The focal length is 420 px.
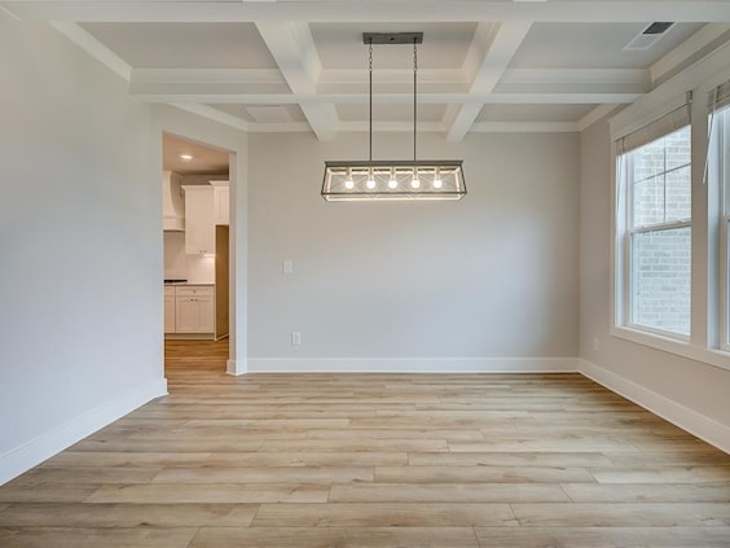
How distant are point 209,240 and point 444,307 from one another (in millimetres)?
4223

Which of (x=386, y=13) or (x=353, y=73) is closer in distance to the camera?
(x=386, y=13)

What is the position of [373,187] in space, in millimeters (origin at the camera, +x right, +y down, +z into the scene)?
(63, -594, 2856)

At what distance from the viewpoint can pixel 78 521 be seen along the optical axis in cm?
198

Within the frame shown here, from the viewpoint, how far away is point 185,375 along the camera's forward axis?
4.62m

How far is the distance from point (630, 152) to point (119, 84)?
170 inches

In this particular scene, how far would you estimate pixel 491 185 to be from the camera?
456 centimetres

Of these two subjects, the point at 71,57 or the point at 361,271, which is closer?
the point at 71,57

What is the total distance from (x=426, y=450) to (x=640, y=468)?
123 centimetres

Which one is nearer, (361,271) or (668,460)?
(668,460)

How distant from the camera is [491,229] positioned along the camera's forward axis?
4.57m

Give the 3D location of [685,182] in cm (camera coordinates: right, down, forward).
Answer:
(240, -69, 301)

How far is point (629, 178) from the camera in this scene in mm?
3712

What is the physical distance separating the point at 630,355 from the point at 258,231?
3.88 m

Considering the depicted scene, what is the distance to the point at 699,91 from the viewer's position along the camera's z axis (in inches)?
109

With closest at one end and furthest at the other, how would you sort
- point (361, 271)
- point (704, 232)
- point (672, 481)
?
point (672, 481) < point (704, 232) < point (361, 271)

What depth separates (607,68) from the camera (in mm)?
3278

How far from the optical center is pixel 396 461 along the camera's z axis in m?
2.47

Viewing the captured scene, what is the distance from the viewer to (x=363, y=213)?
463 centimetres

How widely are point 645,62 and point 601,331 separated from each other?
2418 millimetres

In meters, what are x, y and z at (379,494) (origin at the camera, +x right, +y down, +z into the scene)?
(0.08, 1.12, 2.12)

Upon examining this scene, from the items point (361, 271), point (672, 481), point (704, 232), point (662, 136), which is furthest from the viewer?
point (361, 271)

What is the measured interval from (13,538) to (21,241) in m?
1.51
